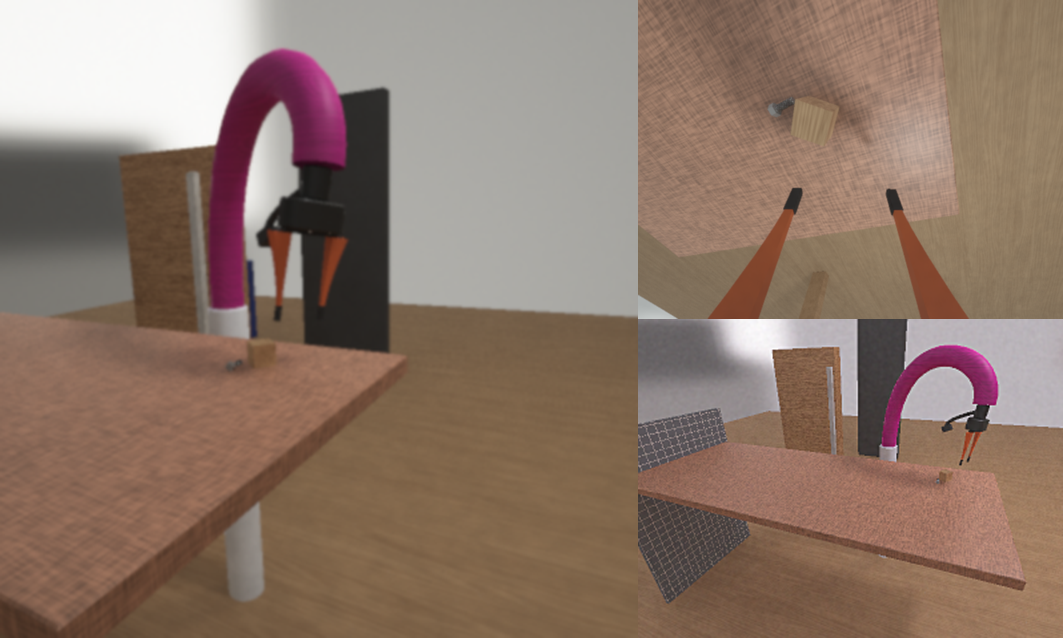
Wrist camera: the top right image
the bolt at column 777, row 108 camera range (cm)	16.8
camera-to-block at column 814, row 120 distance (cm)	14.3
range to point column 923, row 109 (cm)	16.0
